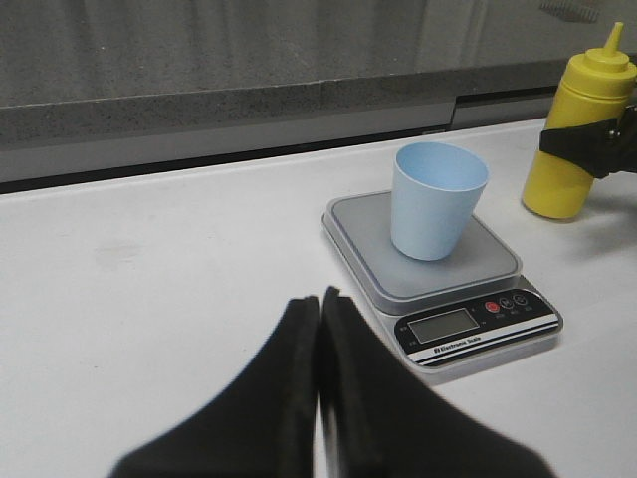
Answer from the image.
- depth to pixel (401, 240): 42.1 centimeters
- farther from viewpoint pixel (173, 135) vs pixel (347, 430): pixel (173, 135)
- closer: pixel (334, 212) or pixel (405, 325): pixel (405, 325)
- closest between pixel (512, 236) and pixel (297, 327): pixel (297, 327)
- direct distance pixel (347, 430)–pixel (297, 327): 3.7 centimeters
